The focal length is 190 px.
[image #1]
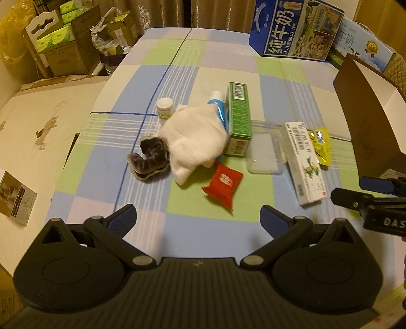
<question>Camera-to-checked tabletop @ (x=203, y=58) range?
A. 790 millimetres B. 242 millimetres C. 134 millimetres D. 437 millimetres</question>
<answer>D</answer>
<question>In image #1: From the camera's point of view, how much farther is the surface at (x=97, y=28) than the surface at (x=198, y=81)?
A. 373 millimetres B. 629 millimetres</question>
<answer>A</answer>
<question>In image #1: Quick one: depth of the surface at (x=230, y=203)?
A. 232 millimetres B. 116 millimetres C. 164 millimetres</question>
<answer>A</answer>
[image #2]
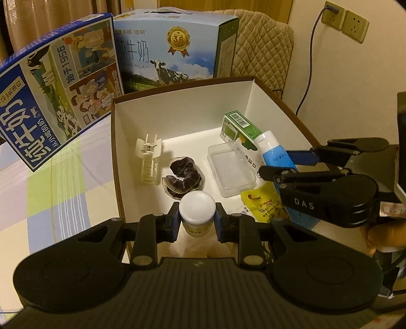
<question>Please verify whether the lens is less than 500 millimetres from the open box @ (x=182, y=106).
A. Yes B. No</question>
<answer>A</answer>
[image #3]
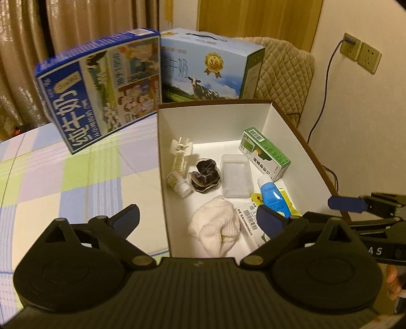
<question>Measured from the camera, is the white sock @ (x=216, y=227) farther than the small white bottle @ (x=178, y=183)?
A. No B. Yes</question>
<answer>A</answer>
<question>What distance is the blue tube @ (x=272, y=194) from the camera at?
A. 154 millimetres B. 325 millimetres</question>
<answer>B</answer>
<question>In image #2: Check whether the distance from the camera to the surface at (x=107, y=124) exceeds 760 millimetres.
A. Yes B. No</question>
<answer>B</answer>
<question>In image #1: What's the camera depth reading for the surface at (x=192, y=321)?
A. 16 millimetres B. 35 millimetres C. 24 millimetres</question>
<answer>B</answer>
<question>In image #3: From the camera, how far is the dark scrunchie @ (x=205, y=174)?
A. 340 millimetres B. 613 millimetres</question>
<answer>A</answer>
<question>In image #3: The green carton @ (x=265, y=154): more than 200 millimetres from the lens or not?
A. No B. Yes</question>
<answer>B</answer>
